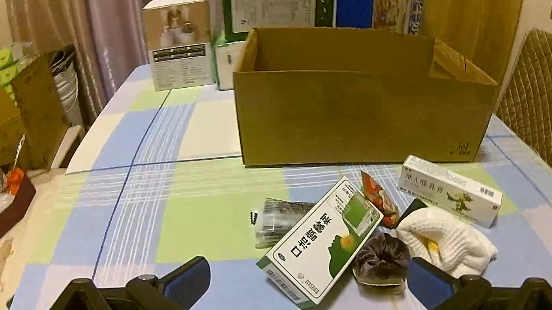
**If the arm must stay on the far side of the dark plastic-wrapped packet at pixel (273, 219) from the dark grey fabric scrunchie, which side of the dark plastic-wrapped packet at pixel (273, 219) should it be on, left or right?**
left

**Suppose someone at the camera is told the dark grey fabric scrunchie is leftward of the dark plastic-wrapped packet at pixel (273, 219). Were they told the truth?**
no

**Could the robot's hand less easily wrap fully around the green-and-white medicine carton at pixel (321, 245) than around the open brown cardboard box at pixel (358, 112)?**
no

